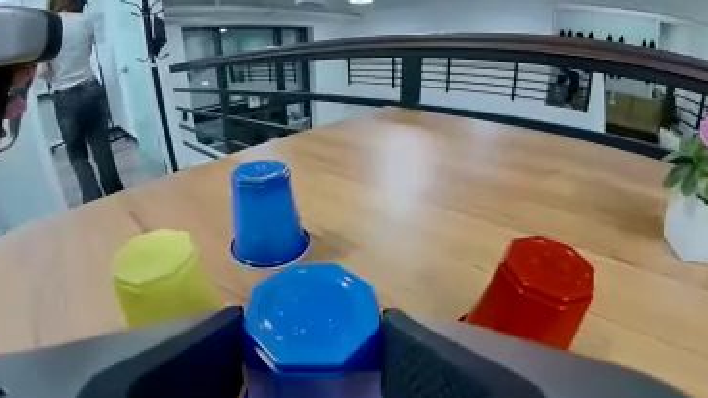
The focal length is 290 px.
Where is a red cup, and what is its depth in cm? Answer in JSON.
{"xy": [537, 295], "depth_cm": 10.3}
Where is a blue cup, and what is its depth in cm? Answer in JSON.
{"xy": [268, 237], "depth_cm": 23.6}
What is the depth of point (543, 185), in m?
0.34
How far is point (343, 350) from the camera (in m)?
0.08
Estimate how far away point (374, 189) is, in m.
0.37
